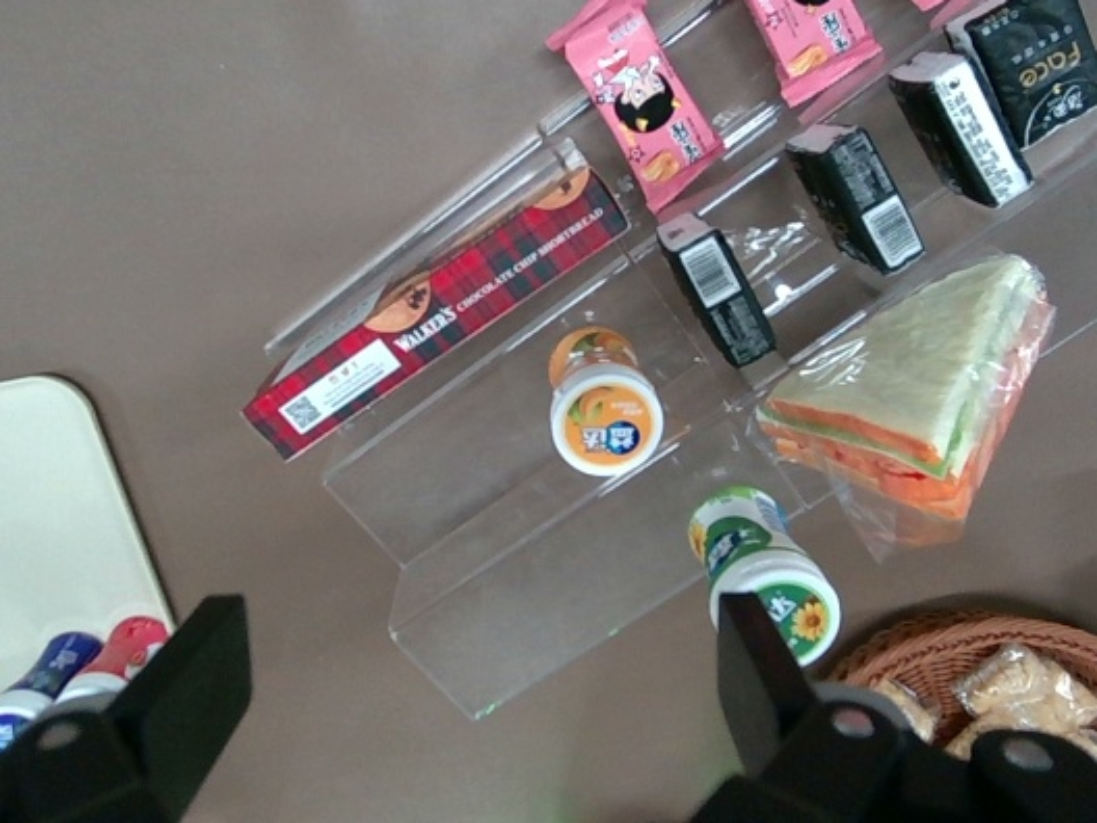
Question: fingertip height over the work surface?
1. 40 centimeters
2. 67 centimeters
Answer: 1

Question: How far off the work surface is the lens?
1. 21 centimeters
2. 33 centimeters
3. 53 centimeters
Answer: 3

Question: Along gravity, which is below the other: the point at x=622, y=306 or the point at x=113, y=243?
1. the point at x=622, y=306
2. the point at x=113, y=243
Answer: 2

